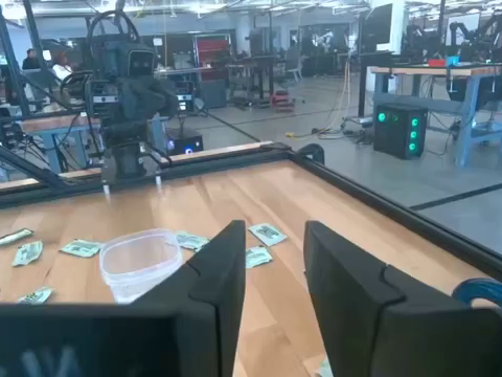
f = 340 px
Query: From the wrist camera view, how far is the paper seen at (266, 231) from the fingertips?
(A) 390 mm
(B) 195 mm
(C) 780 mm
(D) 1559 mm
Result: (A) 390 mm
